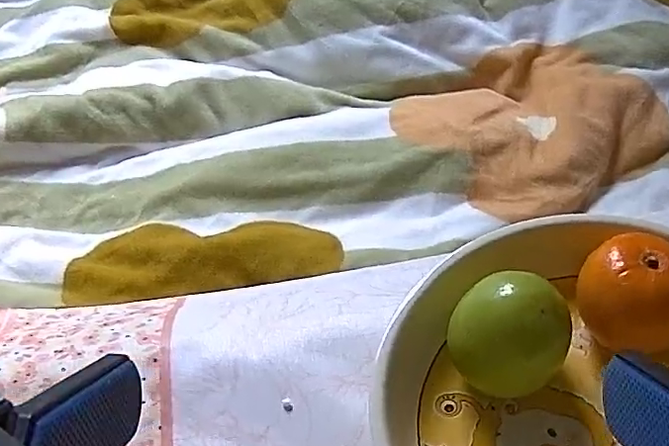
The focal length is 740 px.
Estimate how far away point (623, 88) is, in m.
0.73
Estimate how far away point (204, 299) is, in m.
0.41
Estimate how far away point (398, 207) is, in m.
0.66
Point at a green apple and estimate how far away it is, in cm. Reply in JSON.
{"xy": [510, 333], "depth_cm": 29.7}
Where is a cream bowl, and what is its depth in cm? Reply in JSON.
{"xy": [399, 427], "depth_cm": 29.7}
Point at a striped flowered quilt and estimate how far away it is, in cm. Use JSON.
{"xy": [186, 101], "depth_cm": 77.7}
